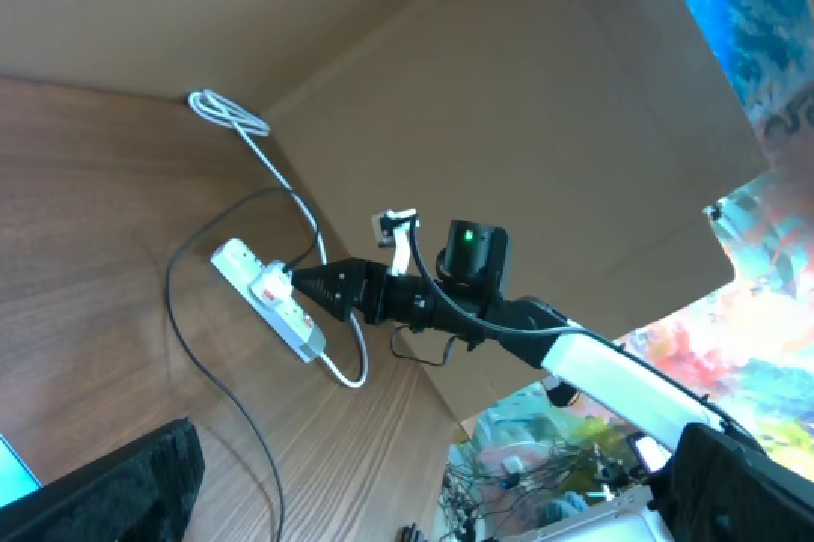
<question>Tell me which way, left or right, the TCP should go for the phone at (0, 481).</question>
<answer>Left, that's it.</answer>
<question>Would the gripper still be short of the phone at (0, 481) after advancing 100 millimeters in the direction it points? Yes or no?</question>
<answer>Yes.</answer>
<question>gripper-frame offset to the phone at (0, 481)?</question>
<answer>Move the gripper 302 millimeters to the left, 200 millimeters down and 161 millimeters forward.</answer>
